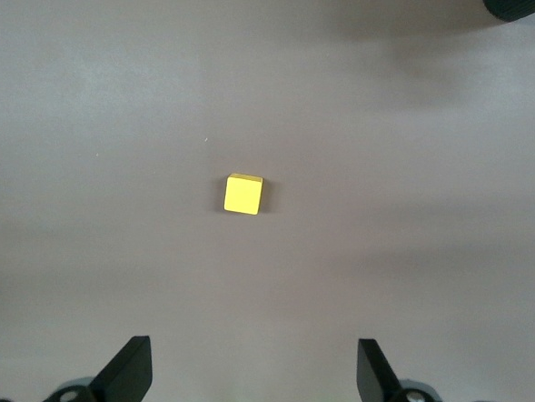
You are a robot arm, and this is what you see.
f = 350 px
[request] What's the forward offset of the block located at (x=243, y=188) from the fingertips along the tool axis? Round it.
[reply] 35cm
[request] Right or left: which way to slide the gripper toward the block located at (x=243, y=188)?
[reply] Left
[request] how much up/down does the arm need to go, in the end effector's frame, to face the block located at (x=243, y=188) straight on
Round it.
[reply] Up: 6cm
